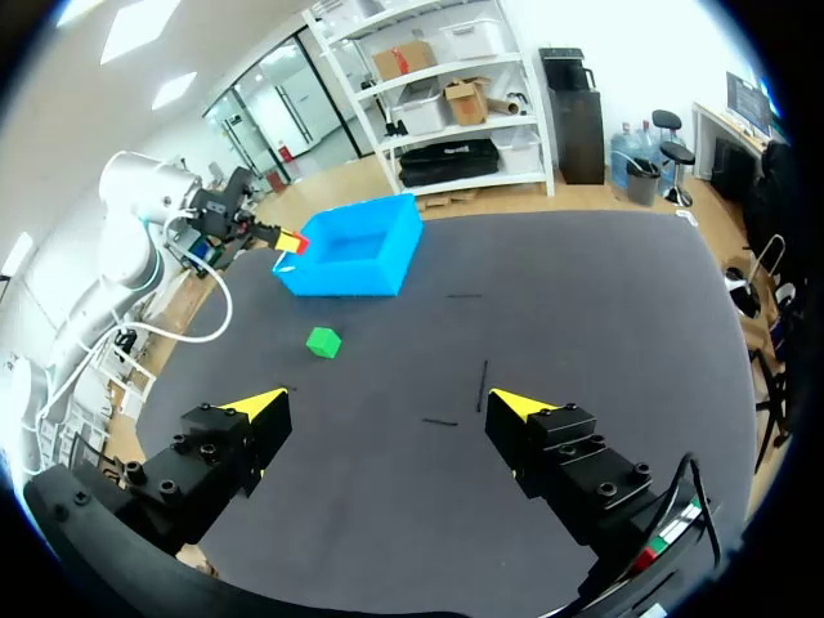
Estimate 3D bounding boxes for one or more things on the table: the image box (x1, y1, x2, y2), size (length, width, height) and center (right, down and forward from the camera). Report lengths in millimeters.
1. green cube: [306, 327, 341, 359], [34, 33, 28], [-118, 50, 356] mm

